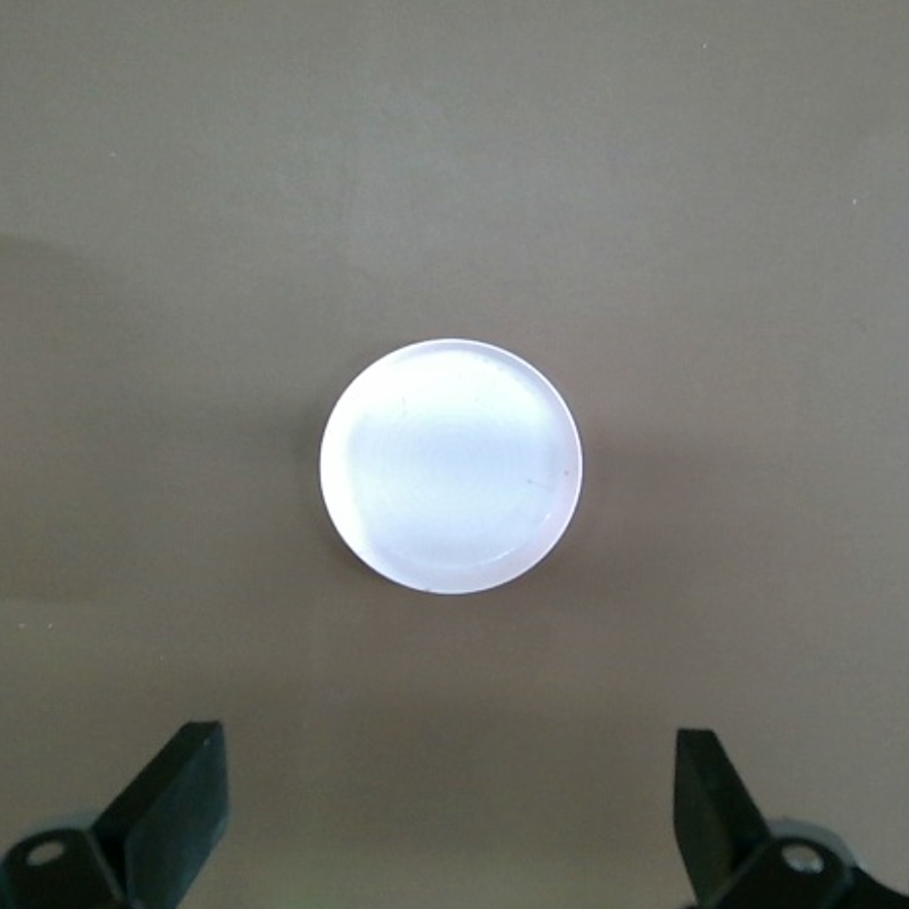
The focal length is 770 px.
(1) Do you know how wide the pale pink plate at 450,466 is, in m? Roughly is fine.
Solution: 0.19
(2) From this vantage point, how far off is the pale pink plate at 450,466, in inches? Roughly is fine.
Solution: 22
